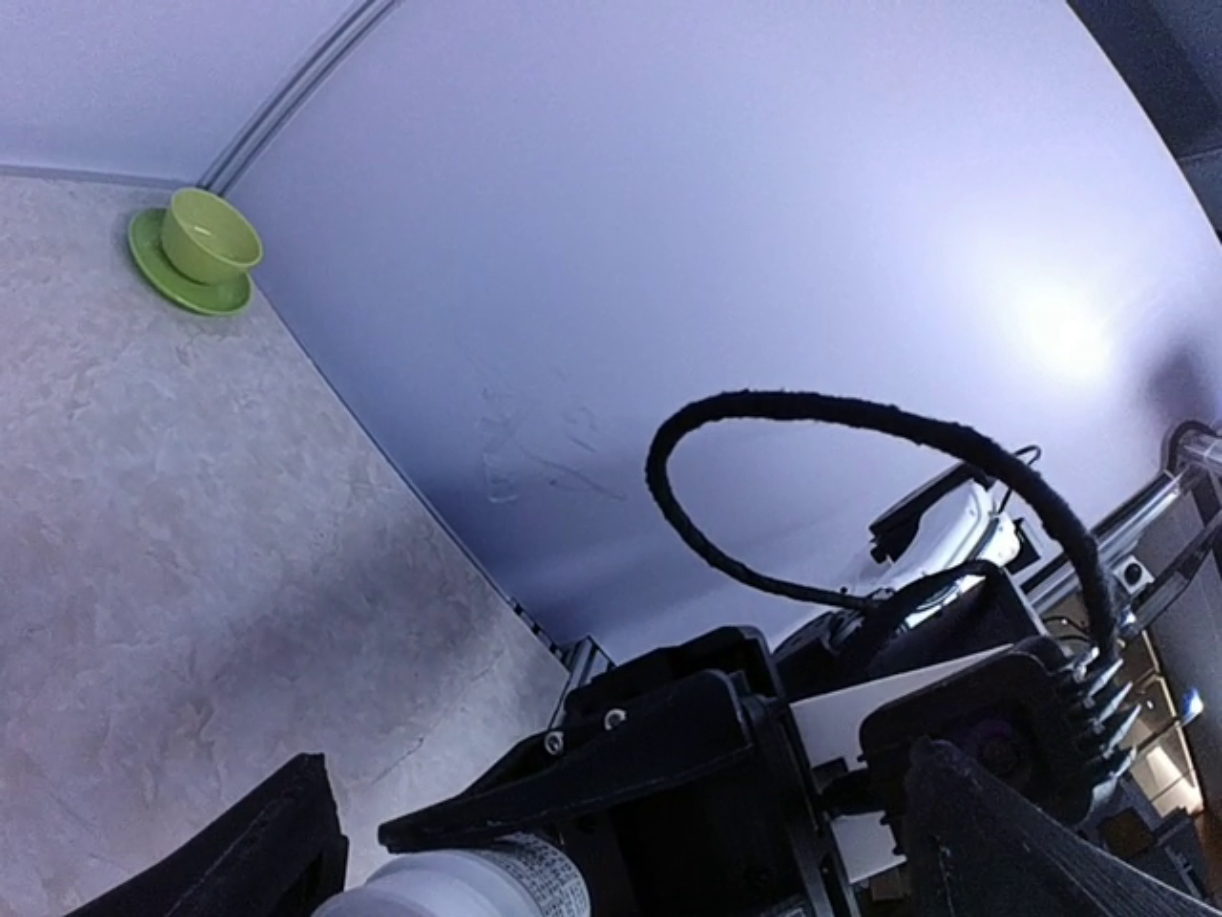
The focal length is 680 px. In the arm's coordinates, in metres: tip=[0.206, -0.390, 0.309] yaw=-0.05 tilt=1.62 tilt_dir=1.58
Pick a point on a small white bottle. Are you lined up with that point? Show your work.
Small white bottle: at (516, 877)
Going straight down, the gripper lands at: (510, 851)
Offset right in the picture ~ -0.001 m
Offset up in the picture ~ -0.007 m
Picture right, in the arm's axes = (cos(yaw), sin(yaw)) = (cos(-0.05), sin(-0.05)) = (0.999, -0.050)
Picture up, in the arm's axes = (-sin(yaw), cos(yaw)) = (0.050, 0.999)
Move = offset right * picture right + offset up * picture up = -0.001 * (0.999, -0.050) + (-0.007) * (0.050, 0.999) = (-0.001, -0.007) m
New position = tip + move = (0.206, -0.390) + (-0.001, -0.007) = (0.205, -0.397) m
Distance to move = sqrt((-0.001)**2 + (-0.007)**2) = 0.007 m
Lined up (within 0.02 m)? 0.007 < 0.02, so yes
